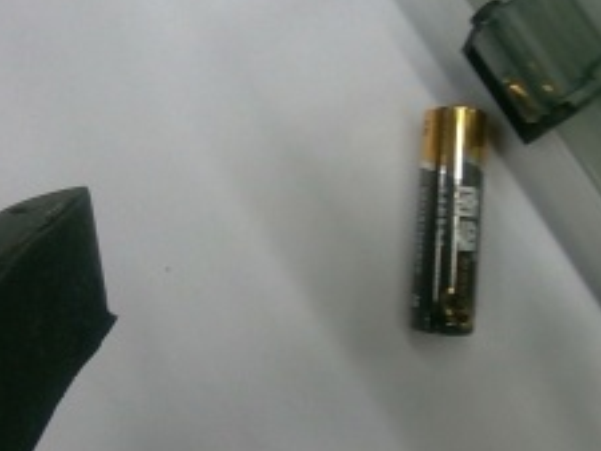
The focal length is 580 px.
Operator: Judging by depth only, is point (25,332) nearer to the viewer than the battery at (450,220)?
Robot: yep
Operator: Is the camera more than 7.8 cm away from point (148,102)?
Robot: yep
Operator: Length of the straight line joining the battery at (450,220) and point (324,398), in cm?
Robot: My estimate is 5.1 cm.
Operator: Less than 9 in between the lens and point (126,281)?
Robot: yep
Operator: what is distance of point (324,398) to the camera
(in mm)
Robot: Looks like 136 mm.
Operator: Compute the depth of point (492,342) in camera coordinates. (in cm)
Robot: Around 13.2 cm.
